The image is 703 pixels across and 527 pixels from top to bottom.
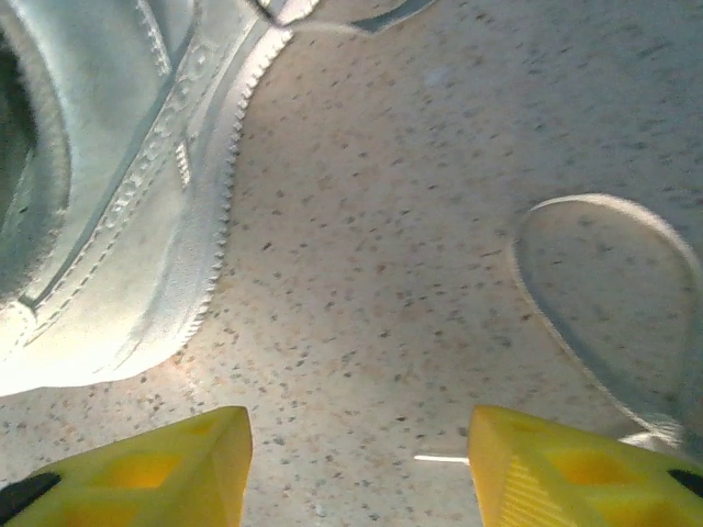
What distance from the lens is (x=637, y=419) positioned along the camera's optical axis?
5.95 inches

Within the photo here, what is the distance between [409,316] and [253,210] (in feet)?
0.252

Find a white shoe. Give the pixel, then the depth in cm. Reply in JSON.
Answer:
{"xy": [110, 187], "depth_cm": 10.3}

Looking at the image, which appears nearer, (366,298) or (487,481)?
(487,481)

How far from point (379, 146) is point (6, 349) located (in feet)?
0.444

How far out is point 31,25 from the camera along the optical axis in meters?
0.084

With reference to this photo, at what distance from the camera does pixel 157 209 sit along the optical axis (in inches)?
4.83

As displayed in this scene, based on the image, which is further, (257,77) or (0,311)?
(257,77)

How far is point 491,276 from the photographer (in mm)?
163

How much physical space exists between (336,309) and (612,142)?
0.123 m

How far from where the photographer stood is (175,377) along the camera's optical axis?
0.576 ft

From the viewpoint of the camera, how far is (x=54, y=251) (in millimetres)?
96

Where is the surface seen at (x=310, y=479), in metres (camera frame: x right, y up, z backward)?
(-0.016, -0.081, -0.165)

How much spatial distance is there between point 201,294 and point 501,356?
117mm

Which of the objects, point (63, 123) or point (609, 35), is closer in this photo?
point (63, 123)

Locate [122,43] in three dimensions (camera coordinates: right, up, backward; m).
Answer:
(-0.051, 0.050, -0.095)

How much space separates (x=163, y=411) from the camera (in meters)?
0.175

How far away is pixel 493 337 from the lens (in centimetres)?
16.1
